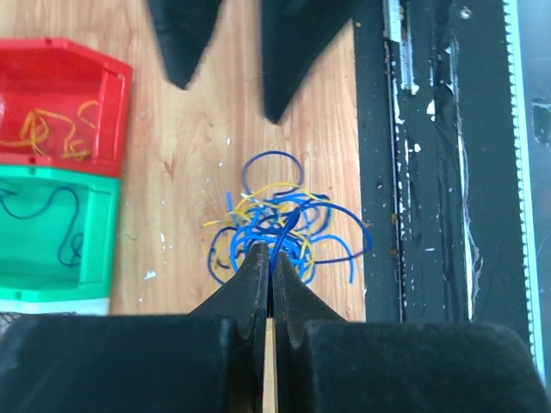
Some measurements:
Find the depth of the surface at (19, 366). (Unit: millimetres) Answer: Approximately 31 mm
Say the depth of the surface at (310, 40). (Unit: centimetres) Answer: Approximately 12.9 cm
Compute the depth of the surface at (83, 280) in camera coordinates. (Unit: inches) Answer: Approximately 13.9 in
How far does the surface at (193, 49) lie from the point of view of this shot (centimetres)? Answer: Approximately 16.2 cm
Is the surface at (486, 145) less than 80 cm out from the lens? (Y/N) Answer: Y
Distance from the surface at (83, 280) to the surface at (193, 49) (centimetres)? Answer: Approximately 28.0 cm
